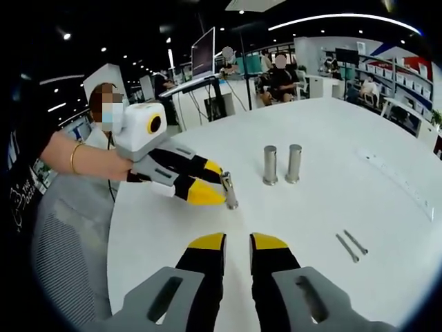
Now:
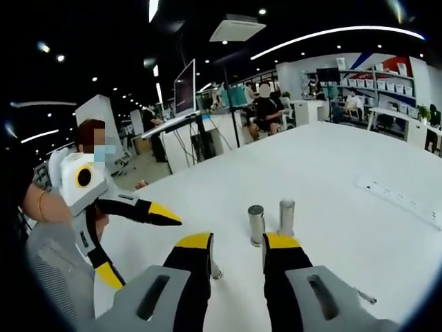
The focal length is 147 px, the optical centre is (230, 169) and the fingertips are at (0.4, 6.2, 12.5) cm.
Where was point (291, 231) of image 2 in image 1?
[297, 176]
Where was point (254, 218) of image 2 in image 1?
[268, 155]
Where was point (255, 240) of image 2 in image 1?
[266, 179]
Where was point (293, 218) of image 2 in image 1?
[299, 162]
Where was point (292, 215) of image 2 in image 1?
[299, 159]
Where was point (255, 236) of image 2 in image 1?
[267, 175]
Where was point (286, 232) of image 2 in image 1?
[292, 173]
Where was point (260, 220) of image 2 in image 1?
[272, 158]
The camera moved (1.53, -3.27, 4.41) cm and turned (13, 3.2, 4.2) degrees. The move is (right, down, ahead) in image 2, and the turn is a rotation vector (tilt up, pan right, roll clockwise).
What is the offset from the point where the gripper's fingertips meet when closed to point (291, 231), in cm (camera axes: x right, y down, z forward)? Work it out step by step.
Match in image 1: (297, 176)
Lens distortion: too large to triangulate
Depth ≈ 17.7 cm
Right of the camera ≈ 8.3 cm
Down from the camera ≈ 8.6 cm
From the fingertips = (right, down, depth) - fingertips = (8.3, 8.6, 17.7) - (0.4, 6.2, 12.5) = (7.9, 2.4, 5.2) cm
Between the fingers? no
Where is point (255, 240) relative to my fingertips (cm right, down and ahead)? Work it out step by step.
Match in image 1: (266, 179)
Lens distortion: too large to triangulate
Depth ≈ 18.2 cm
Right of the camera ≈ 3.4 cm
Down from the camera ≈ 9.7 cm
From the fingertips = (right, down, depth) - fingertips = (3.4, 9.7, 18.2) - (0.4, 6.2, 12.5) = (3.0, 3.5, 5.7) cm
Between the fingers? no
